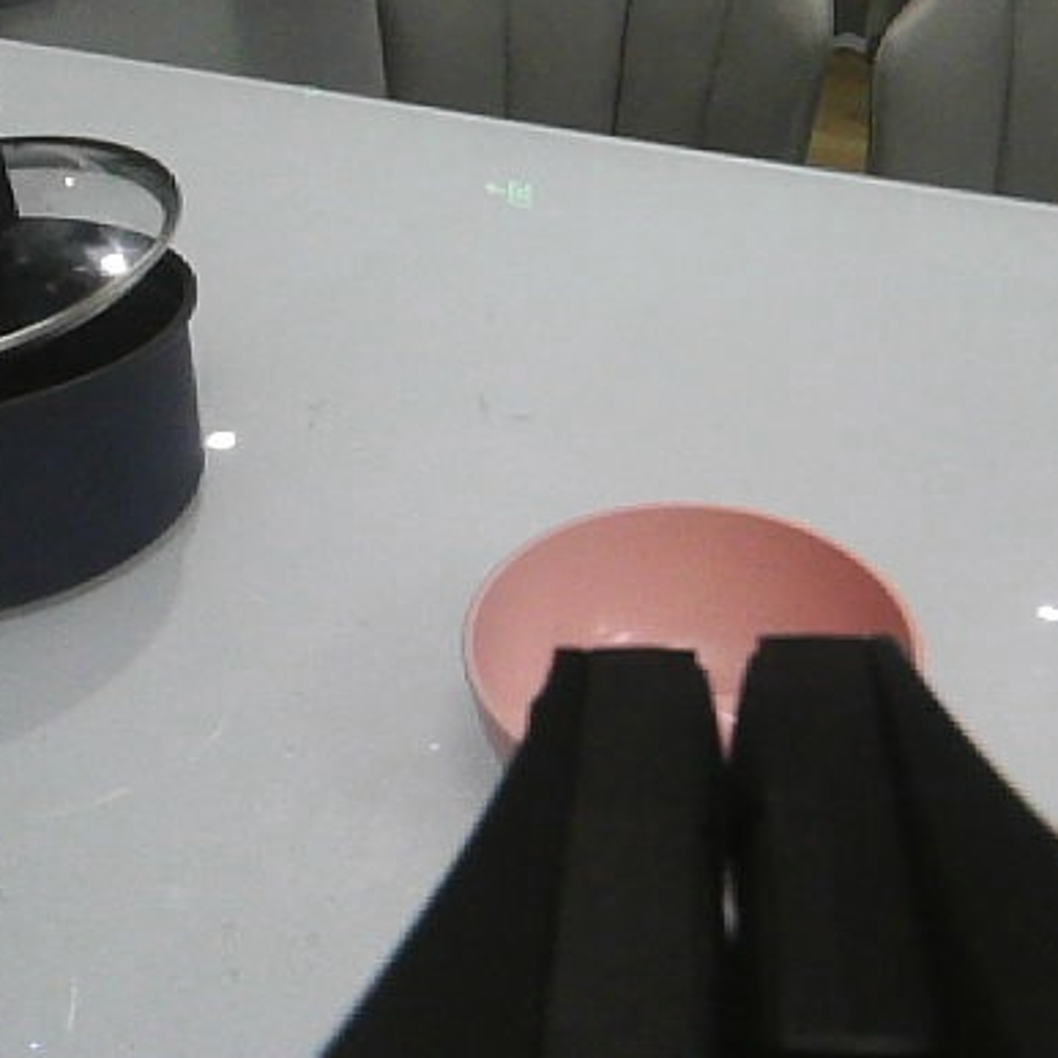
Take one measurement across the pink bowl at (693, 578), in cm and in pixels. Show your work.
Real span ≈ 13.4 cm
Opposite edges: (466, 638), (903, 606)
Span in the image = √((903 − 466)² + (638 − 606)²) = 438 px
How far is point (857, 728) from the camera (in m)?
0.093
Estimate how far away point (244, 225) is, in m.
0.797
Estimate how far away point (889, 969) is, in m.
0.073
